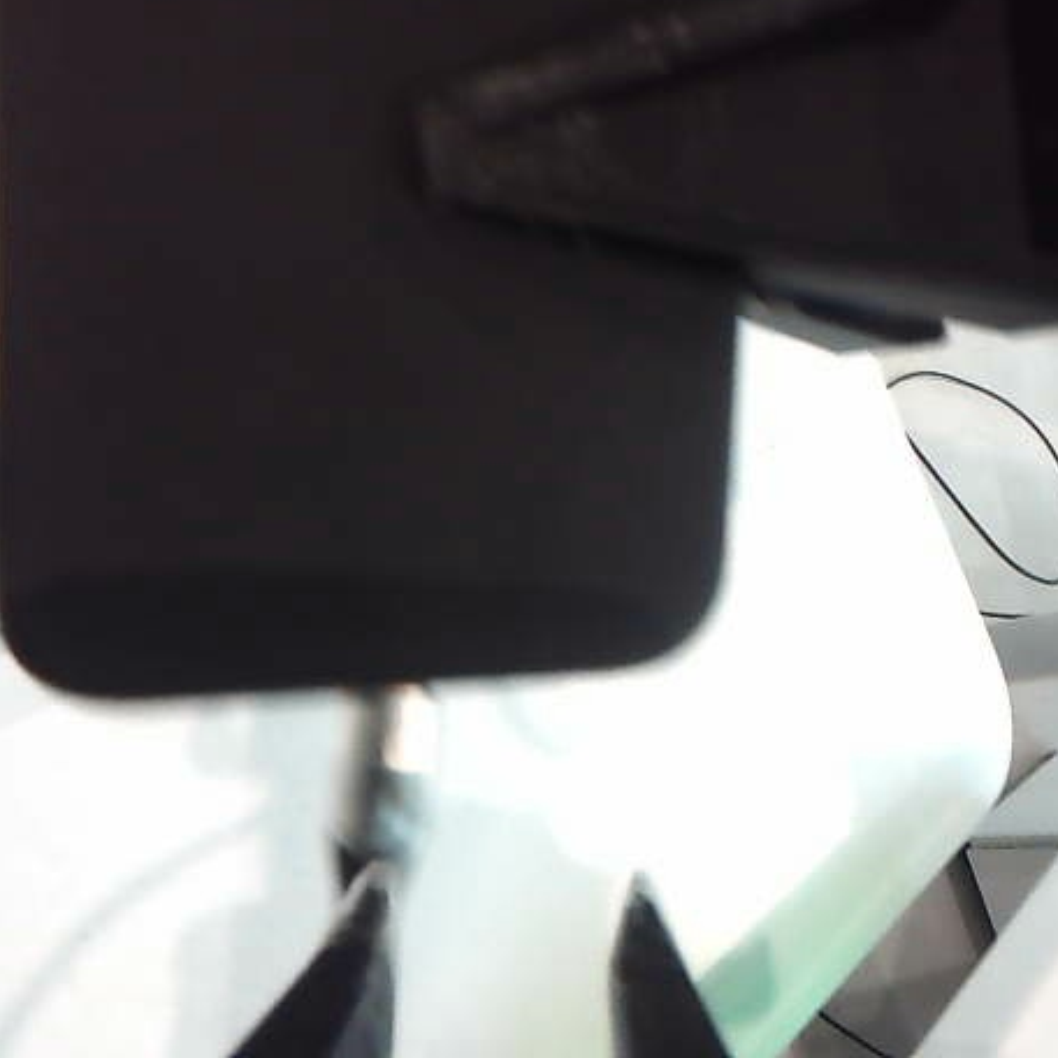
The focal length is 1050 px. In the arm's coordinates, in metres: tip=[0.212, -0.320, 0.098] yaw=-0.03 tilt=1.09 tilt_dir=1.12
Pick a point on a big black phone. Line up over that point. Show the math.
Big black phone: at (360, 293)
Where the gripper would land: (76, 954)
Gap right in the picture ≈ -0.022 m, after correcting for the viewing angle (in raw pixels, the point is right of the landing spot)
Gap up in the picture ≈ 0.059 m
Picture right, in the arm's axes = (cos(yaw), sin(yaw)) = (cos(-0.03), sin(-0.03)) = (1.000, -0.030)
Picture up, in the arm's axes = (-sin(yaw), cos(yaw)) = (0.030, 1.000)
Move = gap right × picture right + gap up × picture up = -0.022 × (1.000, -0.030) + 0.059 × (0.030, 1.000) = (-0.020, 0.060) m
New position = tip + move = (0.212, -0.320) + (-0.020, 0.060) = (0.192, -0.260) m
Distance to move = √((-0.020)² + 0.060²) = 0.063 m
Lined up before the move (within 0.02 m)? 0.063 ≥ 0.02, so no
